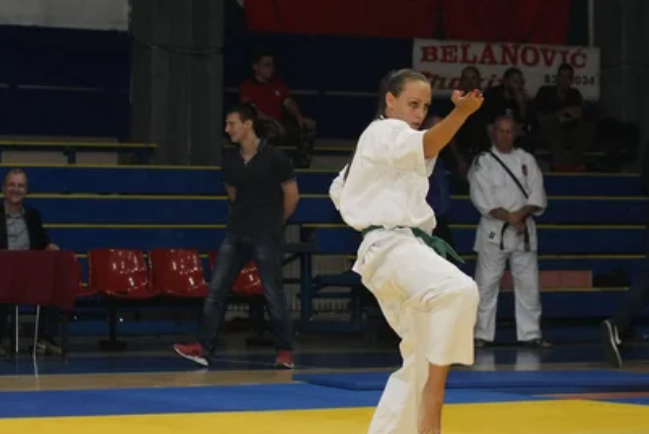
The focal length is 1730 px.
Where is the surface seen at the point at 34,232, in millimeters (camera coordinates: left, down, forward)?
(2308, 123, 13863)

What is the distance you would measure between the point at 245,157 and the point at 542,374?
2.65 meters

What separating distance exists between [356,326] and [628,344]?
2.56m

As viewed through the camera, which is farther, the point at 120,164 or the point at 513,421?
the point at 120,164

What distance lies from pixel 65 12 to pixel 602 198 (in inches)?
244

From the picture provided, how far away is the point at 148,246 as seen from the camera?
16.4m

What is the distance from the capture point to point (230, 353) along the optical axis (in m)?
14.1

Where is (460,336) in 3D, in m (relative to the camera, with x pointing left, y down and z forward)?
(-0.52, 0.45, 6.59)

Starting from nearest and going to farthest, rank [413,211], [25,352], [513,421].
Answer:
[413,211] → [513,421] → [25,352]

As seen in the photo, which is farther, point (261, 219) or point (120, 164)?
point (120, 164)

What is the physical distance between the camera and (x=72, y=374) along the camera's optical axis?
459 inches

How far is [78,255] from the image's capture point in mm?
16024

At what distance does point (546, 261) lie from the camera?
56.9 ft

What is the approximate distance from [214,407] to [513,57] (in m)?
11.9

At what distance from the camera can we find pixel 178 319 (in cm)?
1714

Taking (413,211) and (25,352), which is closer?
(413,211)

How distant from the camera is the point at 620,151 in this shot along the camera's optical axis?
775 inches

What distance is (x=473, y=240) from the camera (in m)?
17.2

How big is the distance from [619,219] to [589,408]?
9.43m

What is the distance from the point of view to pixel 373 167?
6762 mm

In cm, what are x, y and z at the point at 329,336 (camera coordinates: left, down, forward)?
(-5, 115, 1671)

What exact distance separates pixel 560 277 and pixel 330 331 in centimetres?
242

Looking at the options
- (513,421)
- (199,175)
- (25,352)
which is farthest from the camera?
(199,175)
